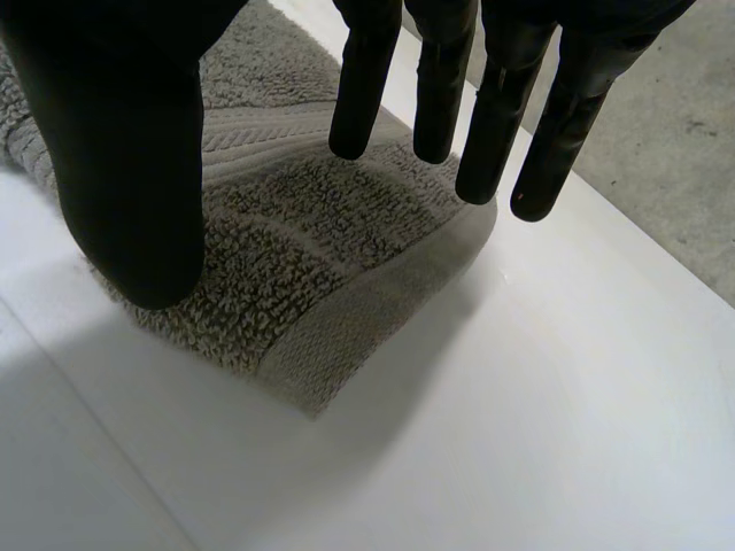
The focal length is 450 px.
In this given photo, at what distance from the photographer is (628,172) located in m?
0.498

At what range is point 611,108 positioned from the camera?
48.7cm

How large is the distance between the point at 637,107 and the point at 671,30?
0.239 feet

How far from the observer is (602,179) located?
0.512 metres

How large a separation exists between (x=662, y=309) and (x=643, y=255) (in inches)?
2.70

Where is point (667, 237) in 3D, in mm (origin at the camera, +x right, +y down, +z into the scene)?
(338, -39, 498)

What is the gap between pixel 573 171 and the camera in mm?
525

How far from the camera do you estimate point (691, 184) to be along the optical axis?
47.2 cm

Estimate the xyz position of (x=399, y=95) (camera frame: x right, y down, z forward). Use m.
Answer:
(0.036, -0.176, 0.451)

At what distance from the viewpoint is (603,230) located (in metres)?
0.464

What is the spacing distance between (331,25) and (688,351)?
46.7 centimetres

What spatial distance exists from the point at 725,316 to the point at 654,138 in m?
0.203

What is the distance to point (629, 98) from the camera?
0.476m

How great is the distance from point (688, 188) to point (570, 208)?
0.447 feet

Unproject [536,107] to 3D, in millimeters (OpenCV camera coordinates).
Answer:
(200, -190, 520)

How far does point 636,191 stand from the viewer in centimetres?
50.0

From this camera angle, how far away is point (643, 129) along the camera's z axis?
1.569ft
